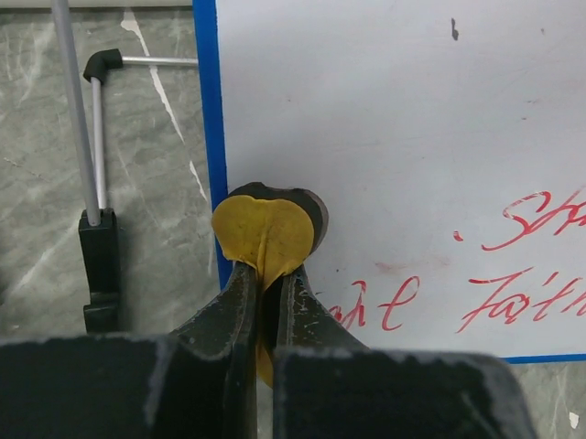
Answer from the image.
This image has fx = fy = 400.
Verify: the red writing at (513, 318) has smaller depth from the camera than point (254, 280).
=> no
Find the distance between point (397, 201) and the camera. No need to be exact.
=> 0.15 m
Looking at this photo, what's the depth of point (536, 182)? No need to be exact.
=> 0.15 m
